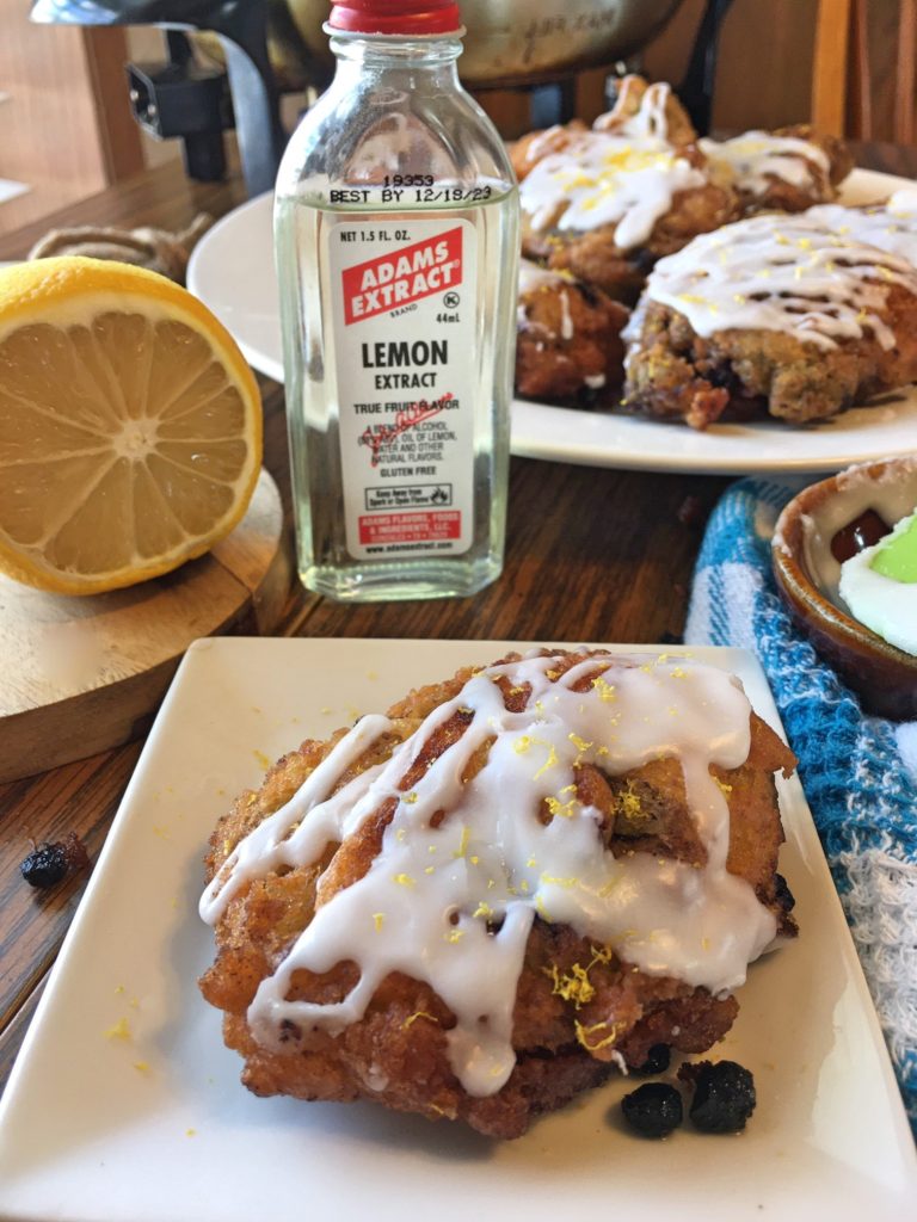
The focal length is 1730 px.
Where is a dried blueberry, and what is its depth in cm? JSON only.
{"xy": [720, 1096], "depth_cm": 24.3}
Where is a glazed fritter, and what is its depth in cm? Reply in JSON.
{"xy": [499, 886], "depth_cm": 25.1}
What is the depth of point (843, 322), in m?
0.384
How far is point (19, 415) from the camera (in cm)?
32.9
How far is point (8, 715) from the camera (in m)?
0.312
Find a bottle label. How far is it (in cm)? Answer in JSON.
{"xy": [405, 383], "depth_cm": 34.3}
